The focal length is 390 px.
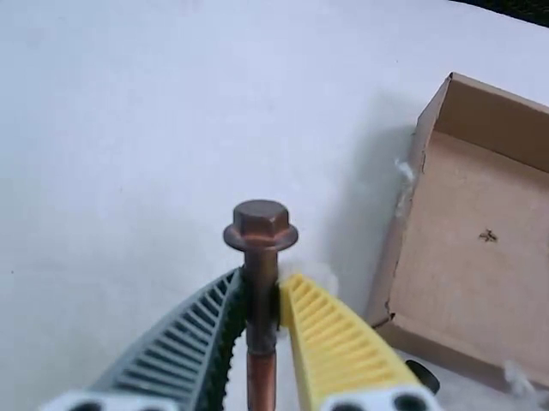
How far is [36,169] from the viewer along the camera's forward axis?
0.747 ft

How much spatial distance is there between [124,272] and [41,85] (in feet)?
0.488

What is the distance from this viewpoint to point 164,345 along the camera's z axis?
92 millimetres

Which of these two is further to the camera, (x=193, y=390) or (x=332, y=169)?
(x=332, y=169)

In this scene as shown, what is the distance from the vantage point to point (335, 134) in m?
0.272

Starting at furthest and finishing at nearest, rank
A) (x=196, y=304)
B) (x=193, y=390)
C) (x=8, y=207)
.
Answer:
(x=8, y=207) → (x=196, y=304) → (x=193, y=390)

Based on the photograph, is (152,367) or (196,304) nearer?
(152,367)

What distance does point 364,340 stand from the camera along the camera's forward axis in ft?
0.302

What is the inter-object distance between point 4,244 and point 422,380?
0.220 m

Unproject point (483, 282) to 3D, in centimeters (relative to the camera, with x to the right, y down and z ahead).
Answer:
(12.2, 4.5, 22.8)

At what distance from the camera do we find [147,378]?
0.268 feet

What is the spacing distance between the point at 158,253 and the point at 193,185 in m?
0.047

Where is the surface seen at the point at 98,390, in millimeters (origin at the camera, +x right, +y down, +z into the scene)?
(-35, 37, 77)

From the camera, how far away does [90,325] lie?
0.624 feet

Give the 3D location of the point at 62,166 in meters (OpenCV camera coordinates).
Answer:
(-0.127, -0.024, 0.231)

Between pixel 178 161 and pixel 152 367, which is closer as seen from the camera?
pixel 152 367

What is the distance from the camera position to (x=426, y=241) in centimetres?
23.7

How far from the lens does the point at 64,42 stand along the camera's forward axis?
280 mm

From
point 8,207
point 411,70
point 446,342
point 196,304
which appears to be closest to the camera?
point 196,304

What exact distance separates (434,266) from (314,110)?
0.134 metres

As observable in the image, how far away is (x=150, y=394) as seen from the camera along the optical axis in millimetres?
77

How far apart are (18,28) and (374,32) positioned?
0.279 m

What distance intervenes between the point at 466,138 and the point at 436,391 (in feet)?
0.544
